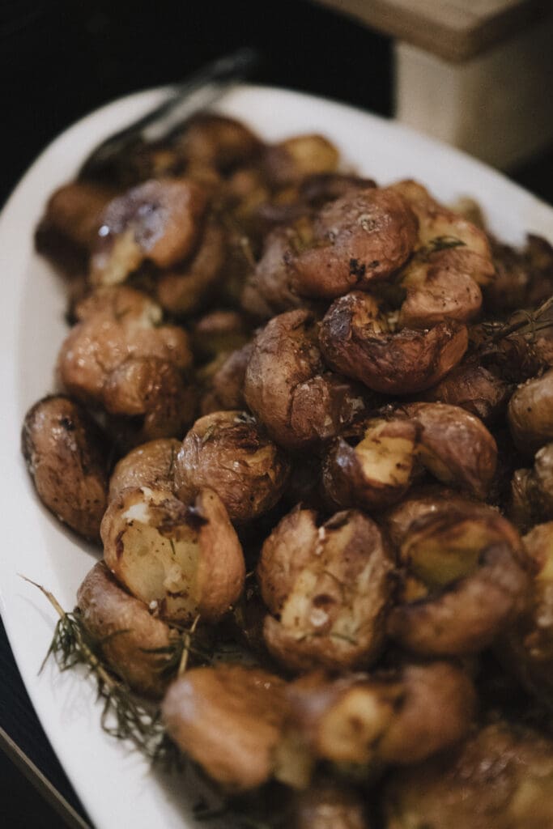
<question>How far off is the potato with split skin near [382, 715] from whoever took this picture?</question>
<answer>31.8 cm.</answer>
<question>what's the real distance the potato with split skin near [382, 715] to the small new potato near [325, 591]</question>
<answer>4.9 cm.</answer>
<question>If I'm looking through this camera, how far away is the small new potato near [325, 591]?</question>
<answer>35.6 cm.</answer>
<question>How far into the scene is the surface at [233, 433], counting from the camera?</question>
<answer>40.1 cm.</answer>
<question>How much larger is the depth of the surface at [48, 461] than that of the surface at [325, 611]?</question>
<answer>8.4 cm.</answer>
